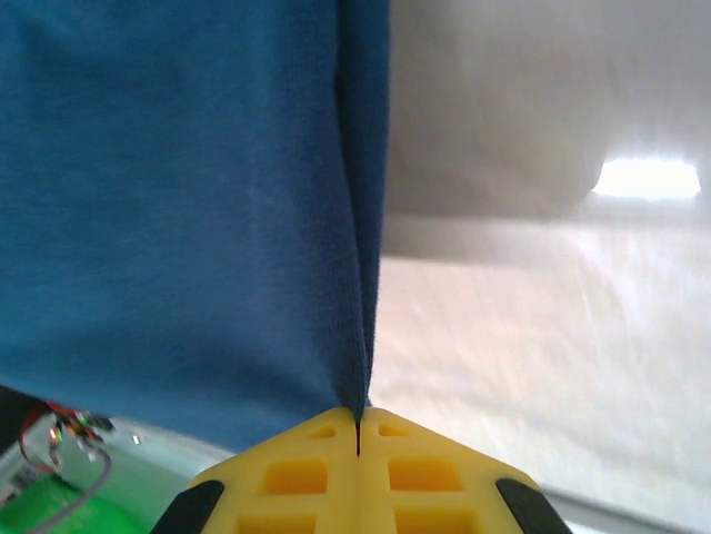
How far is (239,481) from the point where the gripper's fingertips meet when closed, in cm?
3.5

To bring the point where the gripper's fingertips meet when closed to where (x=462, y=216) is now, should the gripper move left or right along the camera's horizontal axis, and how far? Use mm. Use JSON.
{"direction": "right", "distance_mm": 28}

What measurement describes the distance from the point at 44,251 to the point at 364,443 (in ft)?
0.486

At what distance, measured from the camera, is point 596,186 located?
0.316 ft

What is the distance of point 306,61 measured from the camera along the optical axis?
97mm

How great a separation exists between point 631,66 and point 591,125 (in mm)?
12

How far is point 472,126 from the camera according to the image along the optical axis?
0.099 m

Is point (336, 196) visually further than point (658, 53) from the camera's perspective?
Yes

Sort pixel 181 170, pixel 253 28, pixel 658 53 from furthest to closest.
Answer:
pixel 181 170 → pixel 253 28 → pixel 658 53

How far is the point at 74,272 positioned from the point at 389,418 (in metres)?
0.137

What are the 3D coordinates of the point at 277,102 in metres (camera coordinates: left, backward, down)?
(0.017, -0.104, -0.039)

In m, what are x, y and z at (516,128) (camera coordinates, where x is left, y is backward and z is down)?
(-0.037, -0.096, -0.031)

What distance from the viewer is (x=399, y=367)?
0.548 ft

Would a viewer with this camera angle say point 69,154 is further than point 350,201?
Yes

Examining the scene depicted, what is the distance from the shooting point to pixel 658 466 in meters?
0.142

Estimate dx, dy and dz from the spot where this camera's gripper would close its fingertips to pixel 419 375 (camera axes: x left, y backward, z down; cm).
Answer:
(-2.5, -7.2, 0.5)

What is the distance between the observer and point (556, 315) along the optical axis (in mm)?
122

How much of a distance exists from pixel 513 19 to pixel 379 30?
0.088 feet

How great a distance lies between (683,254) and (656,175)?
21mm

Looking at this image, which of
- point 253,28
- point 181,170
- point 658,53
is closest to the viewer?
point 658,53

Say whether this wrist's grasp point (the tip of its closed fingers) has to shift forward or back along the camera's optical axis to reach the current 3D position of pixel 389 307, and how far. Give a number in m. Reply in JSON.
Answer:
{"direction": "forward", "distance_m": 0.056}

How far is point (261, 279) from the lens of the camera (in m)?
0.140

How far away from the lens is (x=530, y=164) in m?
0.099

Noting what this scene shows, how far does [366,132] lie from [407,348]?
0.274 feet

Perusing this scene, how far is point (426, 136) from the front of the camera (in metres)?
0.105

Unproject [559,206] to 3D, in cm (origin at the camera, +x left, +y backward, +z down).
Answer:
(-4.9, -10.2, -1.5)

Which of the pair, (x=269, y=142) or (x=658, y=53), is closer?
(x=658, y=53)
